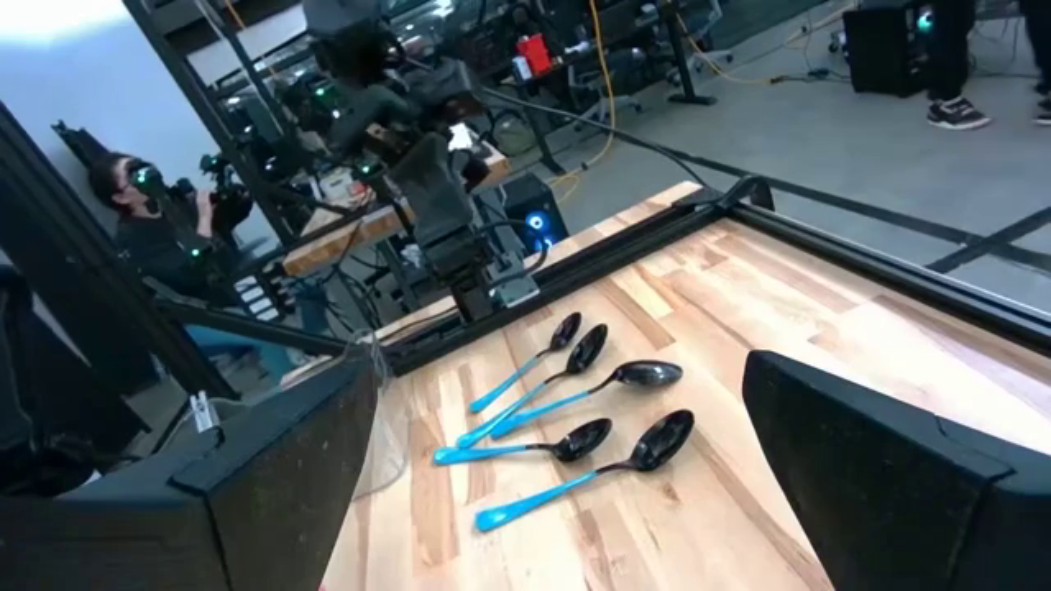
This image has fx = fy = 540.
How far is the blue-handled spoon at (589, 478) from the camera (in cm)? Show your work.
Real size ≈ 19.2 cm
Edges: (488, 531), (692, 426)
Apparent size = √((692 - 488)² + (531 - 426)²) = 229 px
Depth = focal length · real size / apparent size = 540 · 19.2 / 229 = 45.3 cm
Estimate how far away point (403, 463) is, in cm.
57.5
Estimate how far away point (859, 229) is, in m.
2.231
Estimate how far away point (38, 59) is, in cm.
237.5
